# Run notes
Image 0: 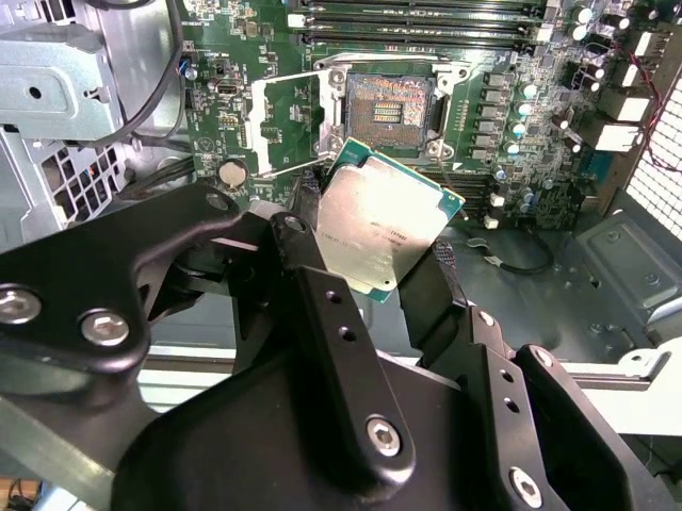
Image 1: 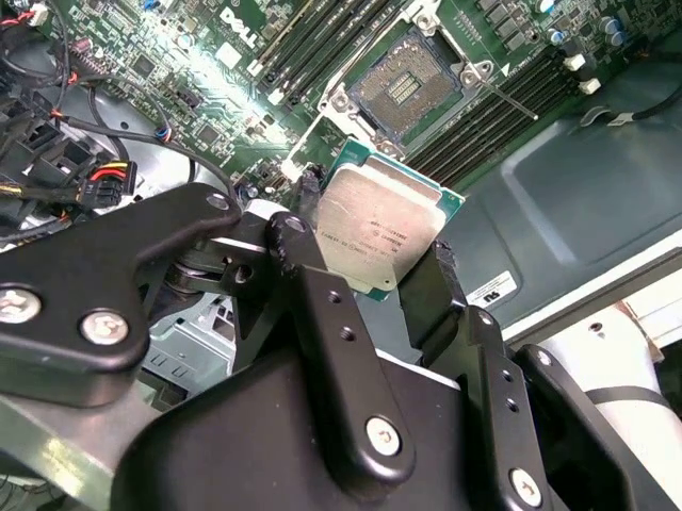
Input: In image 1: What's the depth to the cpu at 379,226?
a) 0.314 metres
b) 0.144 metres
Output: b
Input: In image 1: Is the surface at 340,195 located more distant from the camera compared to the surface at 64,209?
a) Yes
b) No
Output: b
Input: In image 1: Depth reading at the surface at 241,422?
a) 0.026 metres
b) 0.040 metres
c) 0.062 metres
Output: c
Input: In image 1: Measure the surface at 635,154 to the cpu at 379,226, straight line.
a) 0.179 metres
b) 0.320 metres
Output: a
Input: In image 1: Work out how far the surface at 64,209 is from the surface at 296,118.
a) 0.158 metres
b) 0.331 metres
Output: a
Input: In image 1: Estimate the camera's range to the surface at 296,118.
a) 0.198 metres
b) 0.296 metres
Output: b
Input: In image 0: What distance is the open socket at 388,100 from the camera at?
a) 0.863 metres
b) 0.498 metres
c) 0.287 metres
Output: c
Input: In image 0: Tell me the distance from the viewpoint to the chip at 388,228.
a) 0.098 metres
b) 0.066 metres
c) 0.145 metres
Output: c
